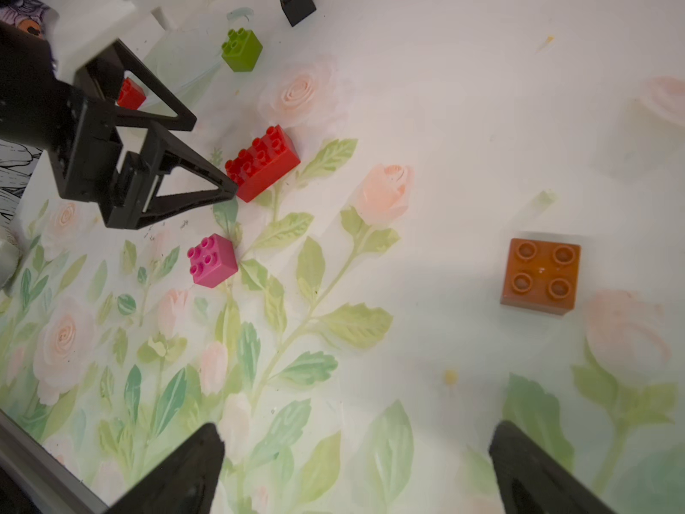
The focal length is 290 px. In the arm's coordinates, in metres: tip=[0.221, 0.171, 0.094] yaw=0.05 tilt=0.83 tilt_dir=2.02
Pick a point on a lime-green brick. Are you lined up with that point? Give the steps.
Lime-green brick: at (242, 49)
Where the gripper would land if lowered vertically: (413, 399)
Error right in the picture ≈ -0.170 m
Error up in the picture ≈ 0.322 m
Picture right, in the arm's axes = (cos(yaw), sin(yaw)) = (cos(0.05), sin(0.05)) = (0.999, 0.050)
Picture up, in the arm's axes = (-sin(yaw), cos(yaw)) = (-0.050, 0.999)
Move = error right × picture right + error up × picture up = -0.170 × (0.999, 0.050) + 0.322 × (-0.050, 0.999) = (-0.186, 0.313) m
New position = tip + move = (0.221, 0.171) + (-0.186, 0.313) = (0.035, 0.484) m
Length of the move = √((-0.186)² + 0.313²) = 0.364 m
Lined up (within 0.02 m)? 0.364 ≥ 0.02, so no
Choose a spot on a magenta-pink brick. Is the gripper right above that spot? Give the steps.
Magenta-pink brick: at (213, 261)
Where the gripper would land if lowered vertically: (413, 399)
Error right in the picture ≈ -0.160 m
Error up in the picture ≈ 0.093 m
Picture right, in the arm's axes = (cos(yaw), sin(yaw)) = (cos(0.05), sin(0.05)) = (0.999, 0.050)
Picture up, in the arm's axes = (-sin(yaw), cos(yaw)) = (-0.050, 0.999)
Move = error right × picture right + error up × picture up = -0.160 × (0.999, 0.050) + 0.093 × (-0.050, 0.999) = (-0.164, 0.085) m
New position = tip + move = (0.221, 0.171) + (-0.164, 0.085) = (0.057, 0.256) m
Length of the move = √((-0.164)² + 0.085²) = 0.185 m
Lined up (within 0.02 m)? 0.185 ≥ 0.02, so no
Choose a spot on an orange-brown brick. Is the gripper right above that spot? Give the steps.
Orange-brown brick: at (544, 263)
Where the gripper would land if lowered vertically: (413, 399)
Error right in the picture ≈ 0.074 m
Error up in the picture ≈ 0.067 m
Picture right, in the arm's axes = (cos(yaw), sin(yaw)) = (cos(0.05), sin(0.05)) = (0.999, 0.050)
Picture up, in the arm's axes = (-sin(yaw), cos(yaw)) = (-0.050, 0.999)
Move = error right × picture right + error up × picture up = 0.074 × (0.999, 0.050) + 0.067 × (-0.050, 0.999) = (0.071, 0.071) m
New position = tip + move = (0.221, 0.171) + (0.071, 0.071) = (0.292, 0.242) m
Length of the move = √(0.071² + 0.071²) = 0.100 m
Lined up (within 0.02 m)? 0.100 ≥ 0.02, so no
